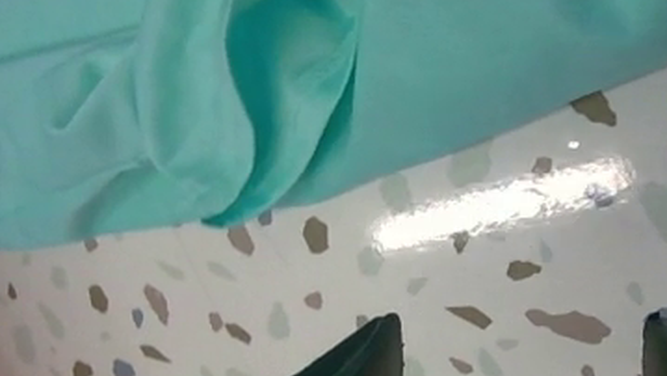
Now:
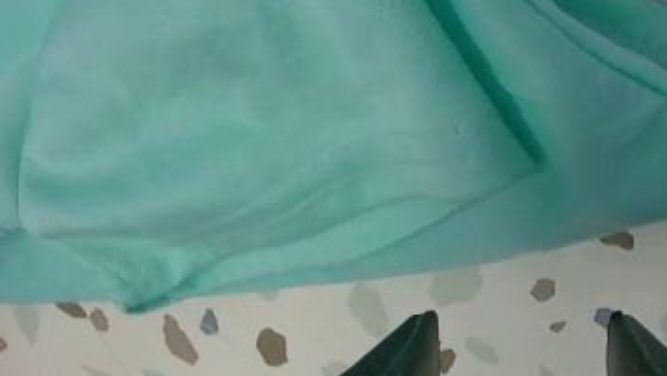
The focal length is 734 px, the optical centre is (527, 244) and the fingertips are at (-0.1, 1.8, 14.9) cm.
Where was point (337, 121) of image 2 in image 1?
[353, 7]
